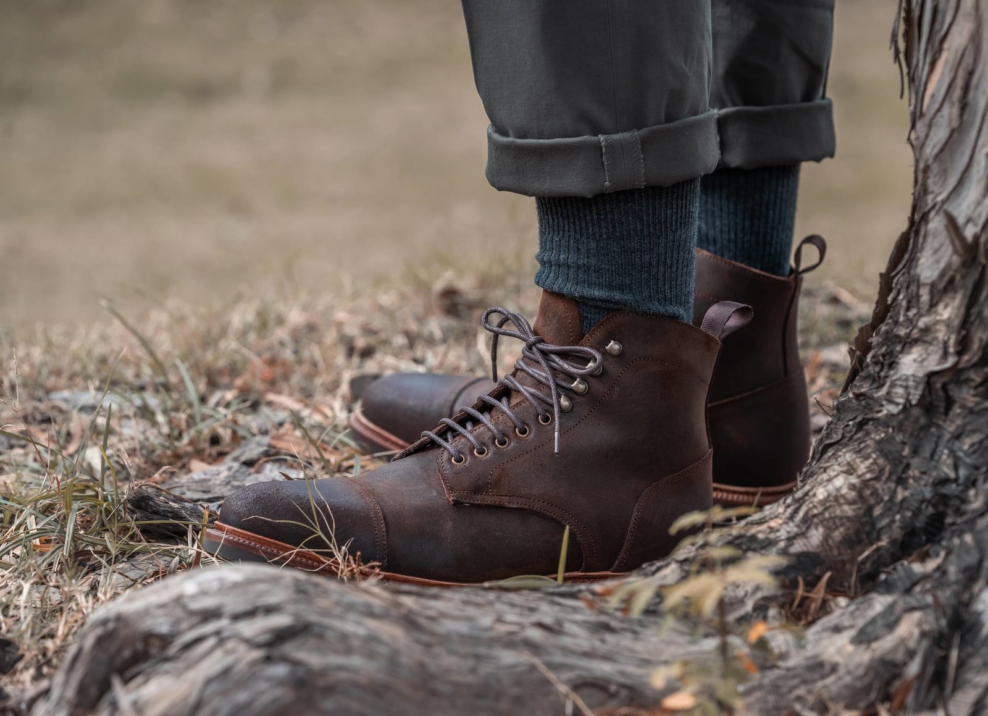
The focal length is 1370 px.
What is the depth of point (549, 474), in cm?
81.4
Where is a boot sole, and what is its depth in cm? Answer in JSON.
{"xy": [720, 493], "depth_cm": 95.5}
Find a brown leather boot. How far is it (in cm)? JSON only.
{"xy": [521, 463], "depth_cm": 81.6}
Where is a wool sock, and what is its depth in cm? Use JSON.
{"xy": [620, 250], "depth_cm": 80.4}
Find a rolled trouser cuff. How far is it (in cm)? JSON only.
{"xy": [604, 159], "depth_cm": 76.8}
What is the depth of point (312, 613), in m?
0.617
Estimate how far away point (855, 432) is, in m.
0.717
